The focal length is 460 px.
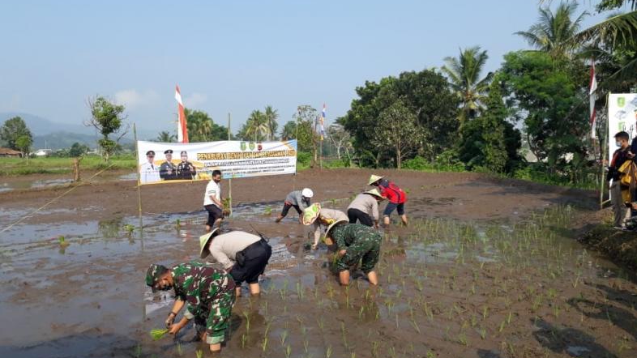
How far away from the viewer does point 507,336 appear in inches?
198

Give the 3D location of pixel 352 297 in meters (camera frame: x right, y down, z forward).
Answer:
(0.48, 1.68, 6.44)

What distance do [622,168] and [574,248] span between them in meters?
1.80

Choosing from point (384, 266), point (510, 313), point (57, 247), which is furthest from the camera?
point (57, 247)

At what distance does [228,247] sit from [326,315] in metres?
1.52

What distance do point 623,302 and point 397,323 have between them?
3123 millimetres

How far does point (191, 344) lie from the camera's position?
5059mm

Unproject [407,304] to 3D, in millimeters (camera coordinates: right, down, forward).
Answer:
(1202, 1695, 6149)

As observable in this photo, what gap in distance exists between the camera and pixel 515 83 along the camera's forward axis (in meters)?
23.8

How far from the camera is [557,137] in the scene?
73.2 ft

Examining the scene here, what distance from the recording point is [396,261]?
832 cm

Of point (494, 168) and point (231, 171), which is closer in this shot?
point (231, 171)

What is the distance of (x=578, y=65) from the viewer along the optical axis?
2276cm

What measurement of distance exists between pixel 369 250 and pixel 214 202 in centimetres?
481

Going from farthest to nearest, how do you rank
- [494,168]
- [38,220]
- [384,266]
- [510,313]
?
[494,168], [38,220], [384,266], [510,313]

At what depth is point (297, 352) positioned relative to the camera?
4837mm

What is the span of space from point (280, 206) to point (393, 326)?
10153mm

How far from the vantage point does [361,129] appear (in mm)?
33170

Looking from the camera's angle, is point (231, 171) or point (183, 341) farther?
point (231, 171)

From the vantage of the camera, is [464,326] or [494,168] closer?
[464,326]

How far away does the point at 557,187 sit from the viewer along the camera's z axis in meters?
18.4

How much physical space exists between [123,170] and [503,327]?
35671 mm

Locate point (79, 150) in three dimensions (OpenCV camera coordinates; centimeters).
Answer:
(-4121, -495, 7876)
